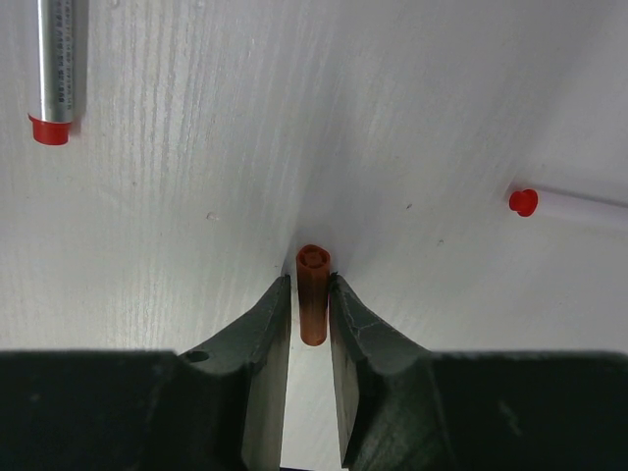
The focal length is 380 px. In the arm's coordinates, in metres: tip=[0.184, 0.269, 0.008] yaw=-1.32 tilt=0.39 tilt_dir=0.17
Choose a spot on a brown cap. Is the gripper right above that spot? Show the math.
Brown cap: at (313, 263)
Where the gripper would land: (309, 279)
Offset right in the image ≈ 0.002 m
Offset up in the image ≈ 0.011 m
Image right, in the arm's axes = (cos(yaw), sin(yaw)) = (cos(-1.32), sin(-1.32)) = (0.248, -0.969)
Image up, in the arm's axes = (-sin(yaw), cos(yaw)) = (0.969, 0.248)
Move = offset right * image right + offset up * image up = 0.002 * (0.248, -0.969) + 0.011 * (0.969, 0.248) = (0.011, 0.001) m
Target = tip + move = (0.184, 0.269) + (0.011, 0.001) = (0.195, 0.270) m
Distance to move = sqrt(0.011^2 + 0.001^2) = 0.011 m
Lined up (within 0.02 m)? 0.011 < 0.02, so yes
